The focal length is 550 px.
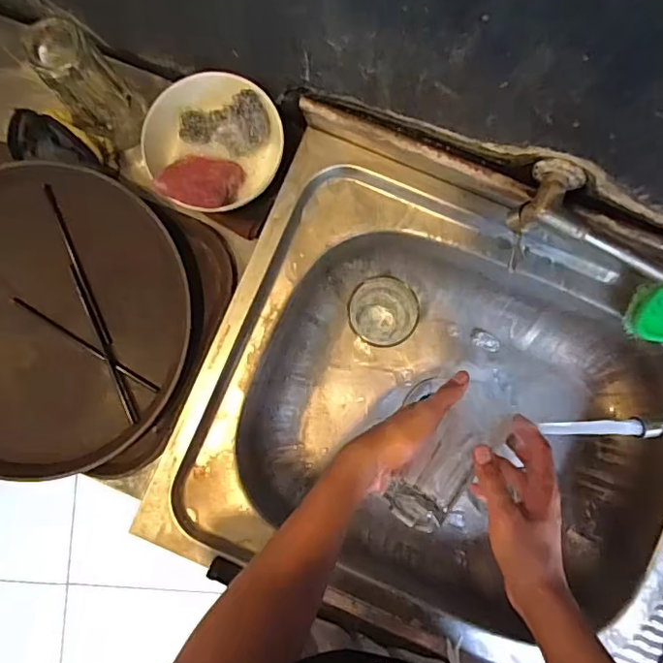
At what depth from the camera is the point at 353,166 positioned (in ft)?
1.98

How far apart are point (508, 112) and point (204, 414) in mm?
420

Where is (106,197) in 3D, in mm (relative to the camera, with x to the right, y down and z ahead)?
(-248, -148, 602)

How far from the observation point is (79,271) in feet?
2.02

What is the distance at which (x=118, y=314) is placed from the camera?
0.60m

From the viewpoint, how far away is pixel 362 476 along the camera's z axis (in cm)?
47.5

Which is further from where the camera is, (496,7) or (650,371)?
(650,371)

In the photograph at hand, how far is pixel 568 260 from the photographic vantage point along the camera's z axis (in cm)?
59.3

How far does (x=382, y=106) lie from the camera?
0.53 meters

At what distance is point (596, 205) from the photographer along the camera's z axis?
53.3 cm

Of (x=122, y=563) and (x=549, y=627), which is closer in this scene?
(x=549, y=627)

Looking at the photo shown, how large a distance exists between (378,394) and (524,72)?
43.4 cm

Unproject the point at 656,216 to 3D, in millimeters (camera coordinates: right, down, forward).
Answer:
(303, -107, 511)

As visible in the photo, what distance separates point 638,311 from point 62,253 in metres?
0.62

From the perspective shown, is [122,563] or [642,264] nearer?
[642,264]

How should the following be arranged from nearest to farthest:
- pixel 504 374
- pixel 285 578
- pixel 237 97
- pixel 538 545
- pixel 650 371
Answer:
pixel 285 578 < pixel 538 545 < pixel 237 97 < pixel 650 371 < pixel 504 374

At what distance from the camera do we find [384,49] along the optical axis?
0.44 m

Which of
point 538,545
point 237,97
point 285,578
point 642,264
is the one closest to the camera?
point 285,578

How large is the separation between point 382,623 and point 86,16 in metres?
0.73

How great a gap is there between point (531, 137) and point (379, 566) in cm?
49.1

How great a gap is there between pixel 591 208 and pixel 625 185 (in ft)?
0.17

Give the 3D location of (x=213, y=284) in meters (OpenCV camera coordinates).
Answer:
(-0.136, -0.054, 0.629)

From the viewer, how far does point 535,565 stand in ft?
1.42
